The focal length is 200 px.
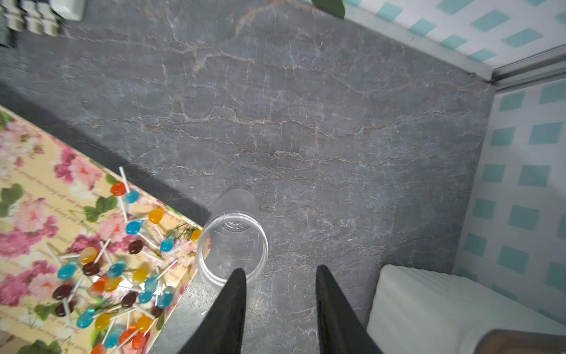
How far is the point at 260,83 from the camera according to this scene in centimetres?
25.9

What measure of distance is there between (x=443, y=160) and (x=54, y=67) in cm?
52.9

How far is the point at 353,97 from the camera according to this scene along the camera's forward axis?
0.28 meters

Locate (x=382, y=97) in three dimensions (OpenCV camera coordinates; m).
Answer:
(0.154, -0.102, 0.292)

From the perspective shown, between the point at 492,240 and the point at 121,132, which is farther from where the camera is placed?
the point at 492,240

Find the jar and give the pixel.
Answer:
(232, 242)

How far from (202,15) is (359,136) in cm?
25.2

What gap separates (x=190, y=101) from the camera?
24.4 centimetres

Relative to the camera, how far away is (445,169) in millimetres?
319

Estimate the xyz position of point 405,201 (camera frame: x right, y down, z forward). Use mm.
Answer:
(197, 43, 308)

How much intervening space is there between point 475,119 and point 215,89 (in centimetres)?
41.1

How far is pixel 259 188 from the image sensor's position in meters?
0.27

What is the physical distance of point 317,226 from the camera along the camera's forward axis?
0.929 ft

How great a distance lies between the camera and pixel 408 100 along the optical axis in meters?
0.30

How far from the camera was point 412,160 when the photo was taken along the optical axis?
0.31m

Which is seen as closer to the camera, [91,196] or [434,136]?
[91,196]

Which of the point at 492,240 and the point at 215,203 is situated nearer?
the point at 215,203

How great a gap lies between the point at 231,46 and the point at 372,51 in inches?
7.84
